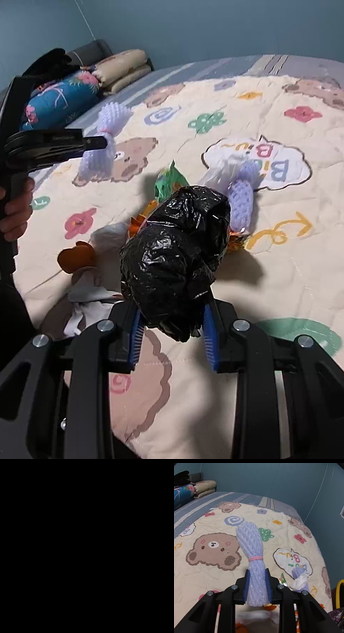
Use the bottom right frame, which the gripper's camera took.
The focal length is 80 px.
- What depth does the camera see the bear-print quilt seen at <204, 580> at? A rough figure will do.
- 19 centimeters
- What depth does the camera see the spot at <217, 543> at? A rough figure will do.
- 30 centimeters
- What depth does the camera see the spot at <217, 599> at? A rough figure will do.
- 6 centimeters
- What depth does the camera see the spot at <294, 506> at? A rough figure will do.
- 133 centimeters
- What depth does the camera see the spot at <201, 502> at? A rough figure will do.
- 74 centimeters
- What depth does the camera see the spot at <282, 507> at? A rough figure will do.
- 102 centimeters
